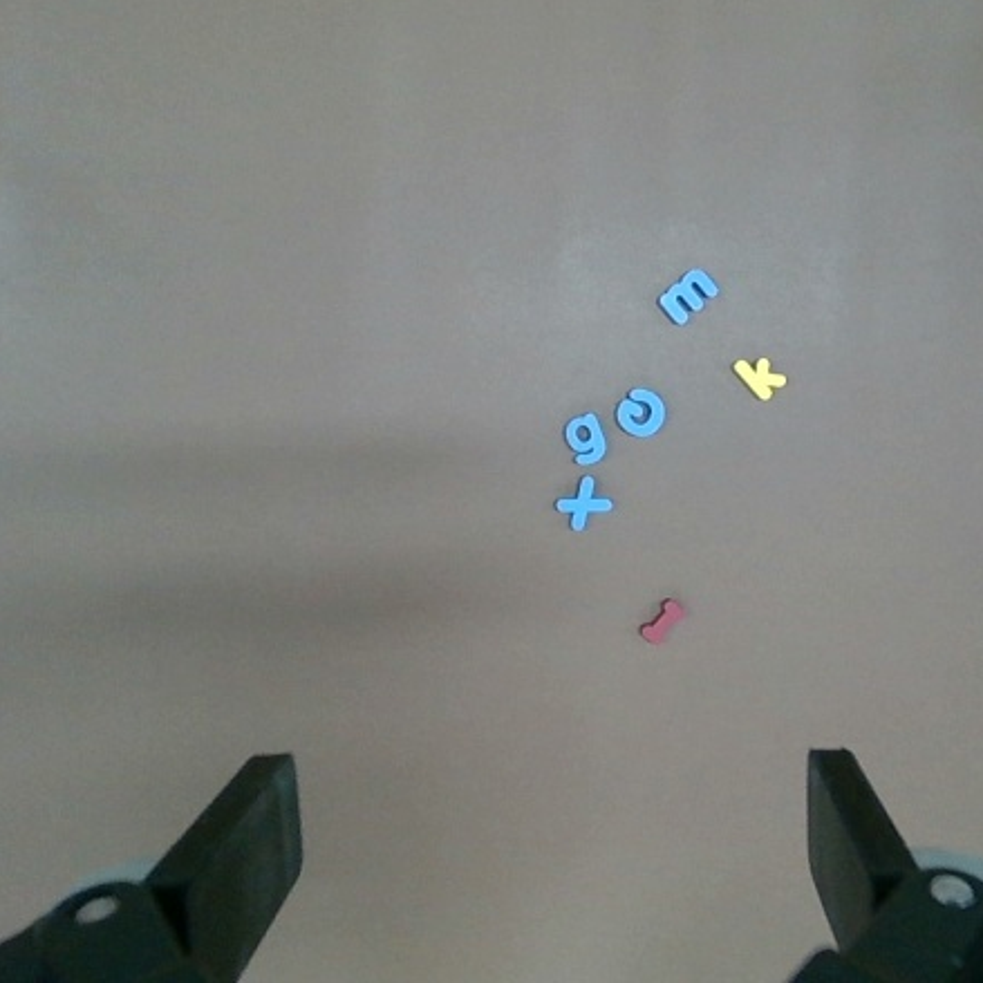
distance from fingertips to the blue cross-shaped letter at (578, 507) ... 43.1 centimetres.
